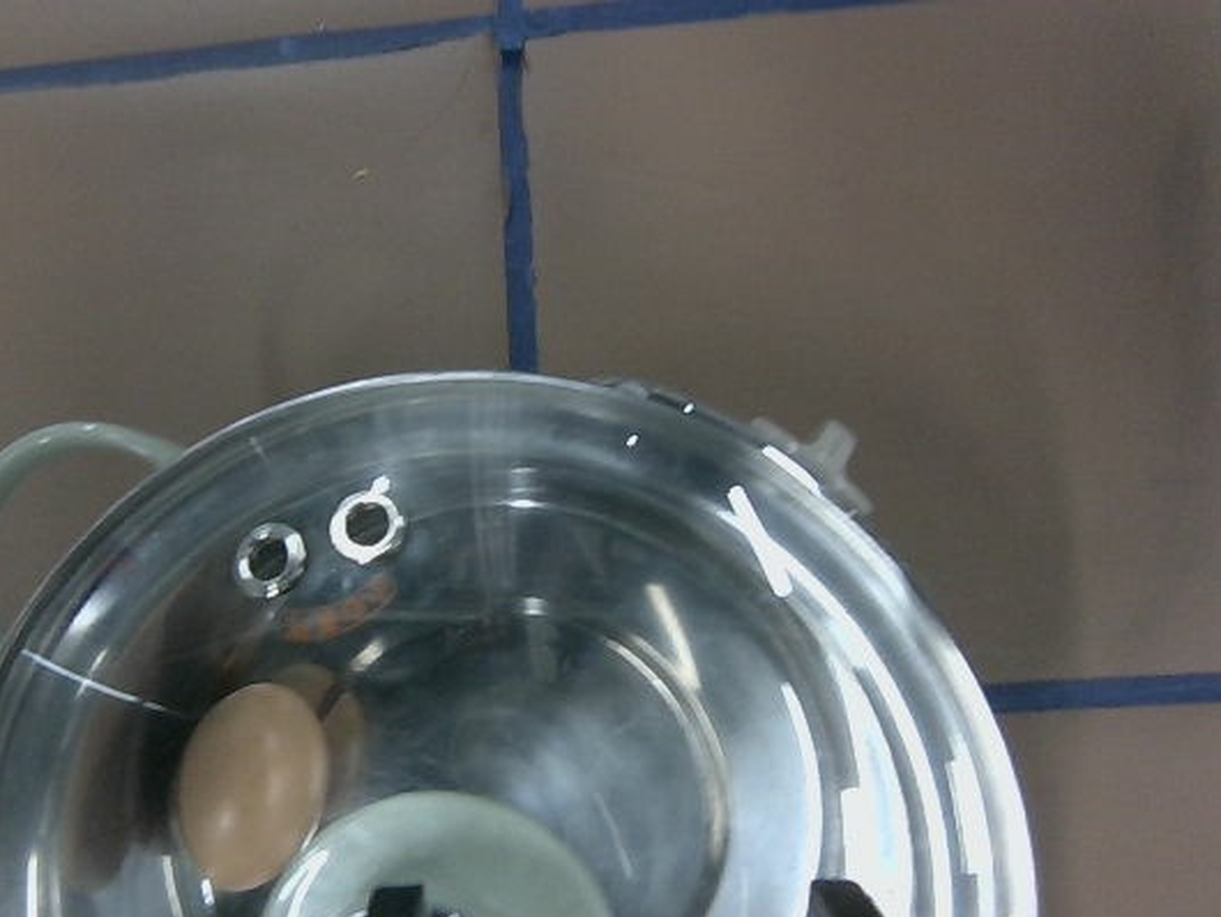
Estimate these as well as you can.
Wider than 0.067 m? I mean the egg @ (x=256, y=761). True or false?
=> false
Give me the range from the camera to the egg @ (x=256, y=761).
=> 0.298 m
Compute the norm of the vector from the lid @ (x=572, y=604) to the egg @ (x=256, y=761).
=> 0.099 m
